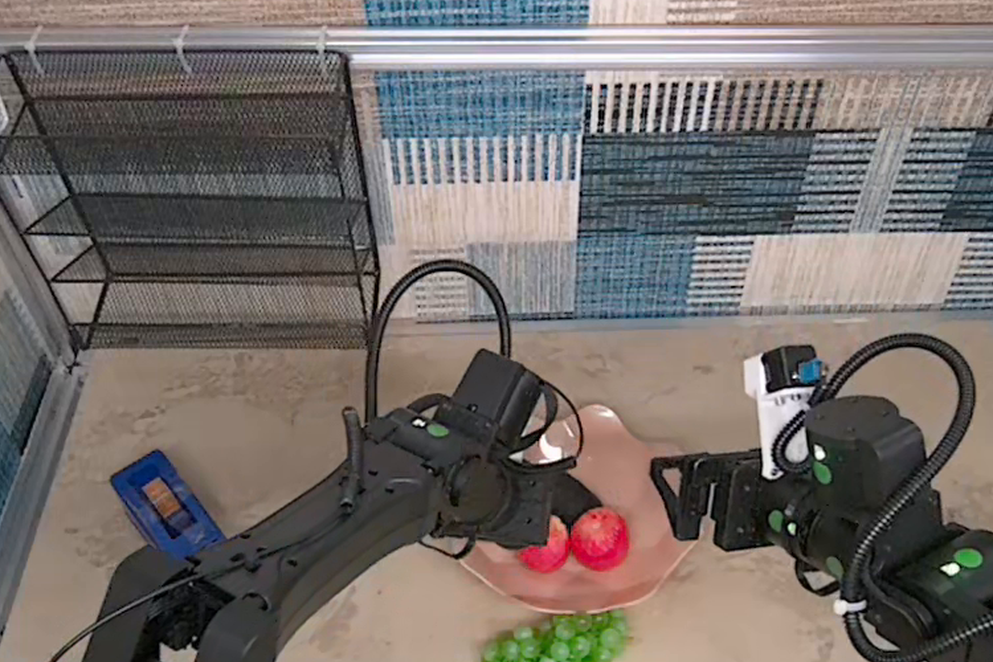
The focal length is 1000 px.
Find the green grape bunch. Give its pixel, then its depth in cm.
(558, 654), 90.0 cm
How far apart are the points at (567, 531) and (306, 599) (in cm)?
46.0
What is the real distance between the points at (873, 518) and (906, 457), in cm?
4.3
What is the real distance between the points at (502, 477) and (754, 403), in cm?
20.5
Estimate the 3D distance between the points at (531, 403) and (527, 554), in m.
0.25
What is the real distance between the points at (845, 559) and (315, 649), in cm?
53.1
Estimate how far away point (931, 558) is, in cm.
59.4
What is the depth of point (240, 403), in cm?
116.9
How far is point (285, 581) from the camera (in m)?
0.54
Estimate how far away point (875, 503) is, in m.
0.60
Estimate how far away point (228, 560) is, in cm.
54.1
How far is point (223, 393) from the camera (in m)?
1.18
